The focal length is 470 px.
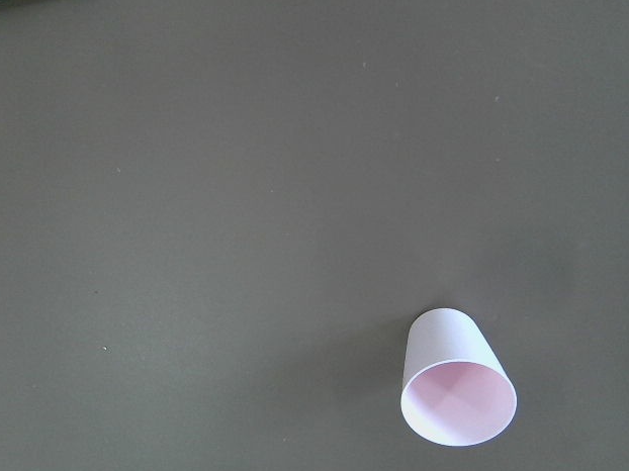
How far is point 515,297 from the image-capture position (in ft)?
1.24

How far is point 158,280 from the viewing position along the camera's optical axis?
415 millimetres

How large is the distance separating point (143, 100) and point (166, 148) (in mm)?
38

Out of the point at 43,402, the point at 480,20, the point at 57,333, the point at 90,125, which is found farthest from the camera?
the point at 43,402

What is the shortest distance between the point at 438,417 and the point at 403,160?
0.650ft

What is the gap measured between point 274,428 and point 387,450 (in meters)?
0.11

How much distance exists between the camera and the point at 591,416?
0.41 m

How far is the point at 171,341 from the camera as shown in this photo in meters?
0.44

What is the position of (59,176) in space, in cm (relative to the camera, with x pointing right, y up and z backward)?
(-21.1, 4.9, -38.9)

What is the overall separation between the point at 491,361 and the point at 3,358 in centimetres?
46.2

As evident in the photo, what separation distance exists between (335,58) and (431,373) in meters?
0.26

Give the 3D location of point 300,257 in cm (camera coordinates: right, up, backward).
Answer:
(-1.1, -1.8, -38.8)

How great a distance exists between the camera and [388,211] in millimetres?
364

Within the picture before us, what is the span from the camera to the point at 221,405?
0.46m

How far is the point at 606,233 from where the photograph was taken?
1.145 feet

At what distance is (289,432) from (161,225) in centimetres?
23.5

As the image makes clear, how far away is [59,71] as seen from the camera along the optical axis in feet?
1.17

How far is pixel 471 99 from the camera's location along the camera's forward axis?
0.33 m

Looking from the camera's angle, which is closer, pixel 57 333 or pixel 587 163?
pixel 587 163

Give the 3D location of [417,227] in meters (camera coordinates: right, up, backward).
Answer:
(0.080, 0.006, -0.366)

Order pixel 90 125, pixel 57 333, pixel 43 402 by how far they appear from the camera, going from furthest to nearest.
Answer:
pixel 43 402 → pixel 57 333 → pixel 90 125

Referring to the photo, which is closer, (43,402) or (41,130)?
(41,130)
